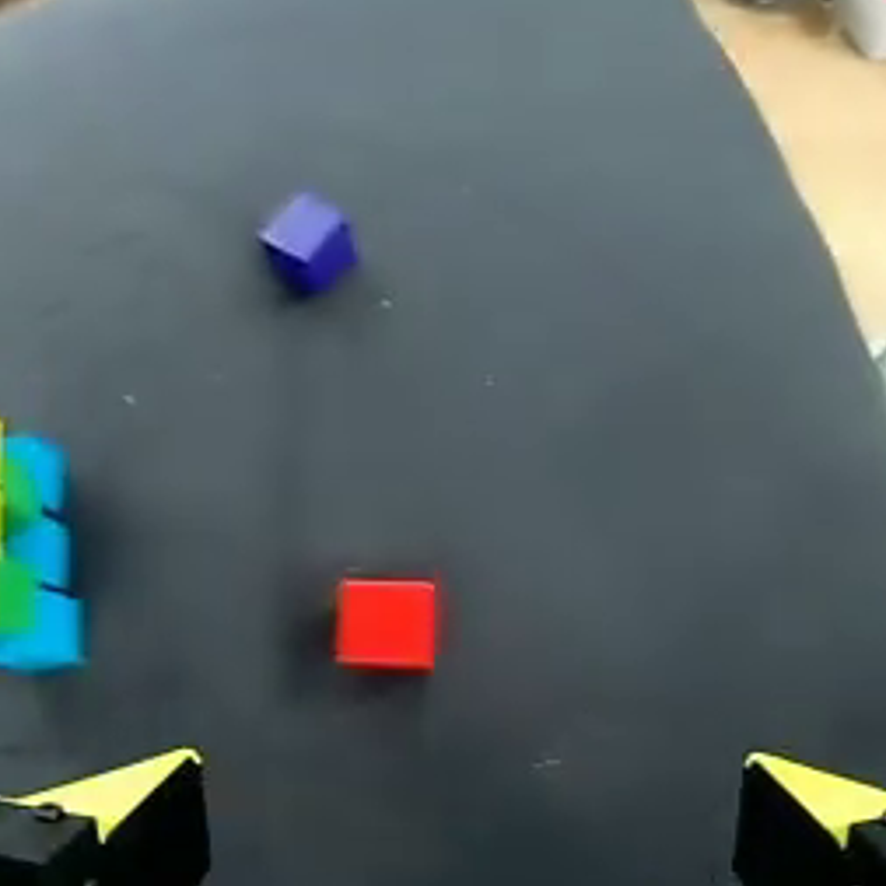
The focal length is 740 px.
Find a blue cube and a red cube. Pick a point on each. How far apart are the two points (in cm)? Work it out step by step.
Blue cube: pixel (313, 250), depth ≈ 31.0 cm
Red cube: pixel (390, 618), depth ≈ 25.6 cm
Difference across the image ≈ 15.7 cm
Depth difference = 31.0 − 25.6 = 5.4 cm
Straight-line distance = √(difference across the image² + depth difference²) = √(15.7² + 5.4²) = 16.6 cm
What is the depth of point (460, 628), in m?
0.282
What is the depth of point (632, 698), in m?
0.267
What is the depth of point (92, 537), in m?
0.308
